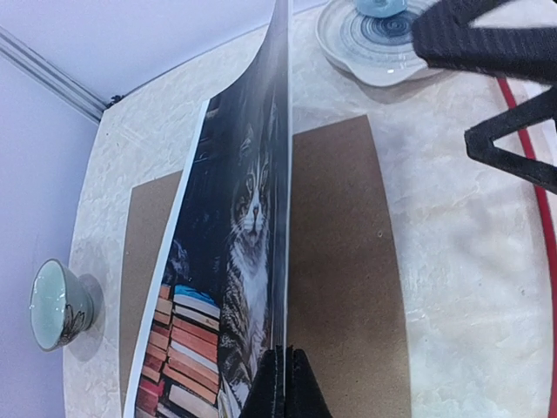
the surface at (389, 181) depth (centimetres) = 25
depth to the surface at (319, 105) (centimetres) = 30
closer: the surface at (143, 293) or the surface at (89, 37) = surface at (143, 293)
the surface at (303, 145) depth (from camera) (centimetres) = 29
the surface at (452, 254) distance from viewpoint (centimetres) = 20
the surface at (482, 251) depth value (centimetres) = 19
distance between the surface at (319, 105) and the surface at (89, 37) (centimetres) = 42
